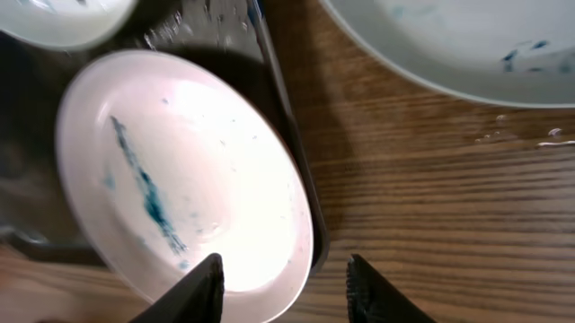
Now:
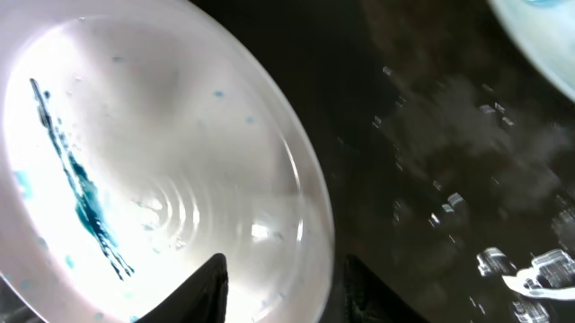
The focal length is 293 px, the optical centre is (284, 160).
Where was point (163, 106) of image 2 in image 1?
out of view
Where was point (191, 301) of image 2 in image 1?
on the gripper
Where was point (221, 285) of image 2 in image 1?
on the gripper
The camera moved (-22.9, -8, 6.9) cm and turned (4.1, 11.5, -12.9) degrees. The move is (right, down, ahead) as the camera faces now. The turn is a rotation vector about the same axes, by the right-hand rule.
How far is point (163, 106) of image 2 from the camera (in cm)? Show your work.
Same point in image 1: out of view, so can't triangulate
Depth: about 11.8 cm
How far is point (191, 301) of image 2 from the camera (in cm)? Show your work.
Same point in image 1: it moves with the camera, so can't triangulate
Depth: about 6.3 cm
